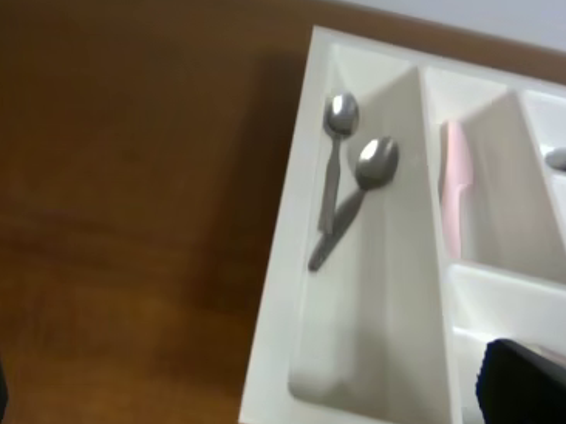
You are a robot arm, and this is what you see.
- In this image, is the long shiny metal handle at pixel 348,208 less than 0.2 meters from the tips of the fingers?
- No
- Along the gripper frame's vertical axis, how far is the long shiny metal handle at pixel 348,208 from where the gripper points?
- Down: 0.095 meters
